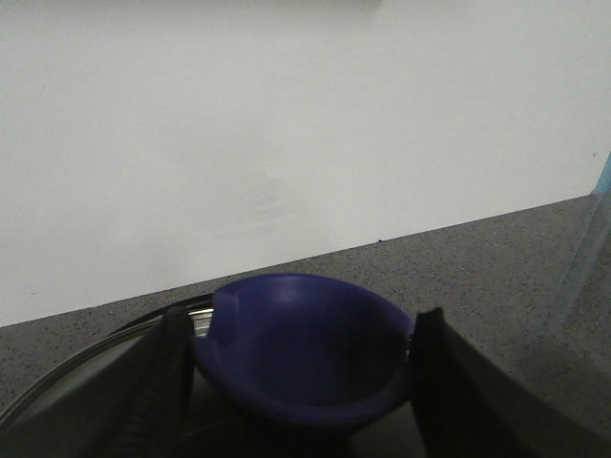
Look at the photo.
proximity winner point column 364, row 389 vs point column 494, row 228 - Point column 364, row 389
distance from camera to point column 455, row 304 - 44.3 centimeters
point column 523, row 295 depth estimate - 46.4 centimeters
